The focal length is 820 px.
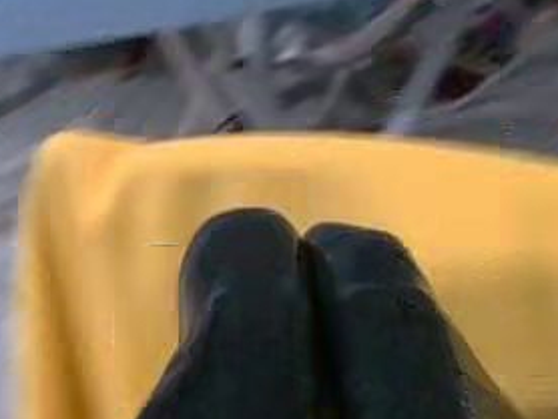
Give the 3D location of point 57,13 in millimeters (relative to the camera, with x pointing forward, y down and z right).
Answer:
(418, -102, -115)

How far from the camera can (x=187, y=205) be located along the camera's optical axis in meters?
0.12

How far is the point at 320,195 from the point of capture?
122mm

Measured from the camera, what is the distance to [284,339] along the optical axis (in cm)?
6.9

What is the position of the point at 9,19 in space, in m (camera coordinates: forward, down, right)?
(0.410, -0.097, -0.137)

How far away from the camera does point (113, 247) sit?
125mm

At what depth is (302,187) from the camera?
12.2cm

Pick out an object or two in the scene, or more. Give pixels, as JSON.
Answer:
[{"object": "yellow cloth", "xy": [85, 397]}]

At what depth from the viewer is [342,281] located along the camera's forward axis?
7.9cm

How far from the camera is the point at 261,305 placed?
7.3 cm

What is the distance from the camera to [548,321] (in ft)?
0.34

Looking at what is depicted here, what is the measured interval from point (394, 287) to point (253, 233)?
0.059 feet
